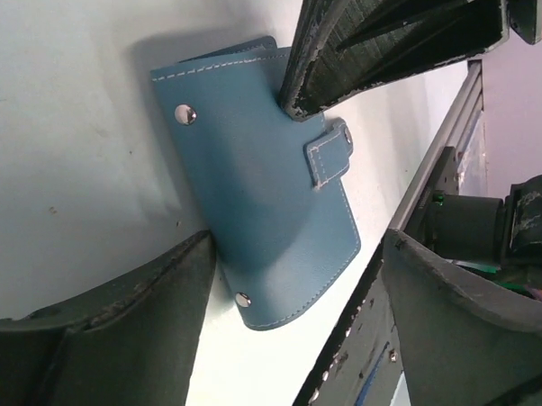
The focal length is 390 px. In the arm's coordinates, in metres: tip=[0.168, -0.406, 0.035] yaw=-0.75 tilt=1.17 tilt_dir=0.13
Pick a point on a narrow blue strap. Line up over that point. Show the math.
Narrow blue strap: at (328, 151)
Going straight down, the gripper lands at: (287, 236)
Gap right in the image ≈ 0.029 m
Gap up in the image ≈ 0.034 m
Image right, in the arm's axes = (cos(yaw), sin(yaw)) = (cos(-0.75), sin(-0.75)) = (0.732, -0.682)
Image up, in the arm's axes = (-sin(yaw), cos(yaw)) = (0.682, 0.732)
Move = gap right × image right + gap up × image up = 0.029 × (0.732, -0.682) + 0.034 × (0.682, 0.732) = (0.044, 0.005) m
Goal = tip + move = (0.168, -0.406) + (0.044, 0.005) = (0.212, -0.401) m
Distance to move = √(0.044² + 0.005²) = 0.044 m
Lined up to begin with (within 0.02 m)? 0.044 ≥ 0.02, so no
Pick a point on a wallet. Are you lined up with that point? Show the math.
Wallet: at (265, 162)
Going straight down, the gripper lands at: (287, 236)
Gap right in the image ≈ -0.010 m
Gap up in the image ≈ 0.029 m
Image right, in the arm's axes = (cos(yaw), sin(yaw)) = (cos(-0.75), sin(-0.75)) = (0.732, -0.682)
Image up, in the arm's axes = (-sin(yaw), cos(yaw)) = (0.682, 0.732)
Move = gap right × image right + gap up × image up = -0.010 × (0.732, -0.682) + 0.029 × (0.682, 0.732) = (0.012, 0.028) m
Goal = tip + move = (0.168, -0.406) + (0.012, 0.028) = (0.180, -0.378) m
Distance to move = √(0.012² + 0.028²) = 0.030 m
Lined up (within 0.02 m)? 0.030 ≥ 0.02, so no
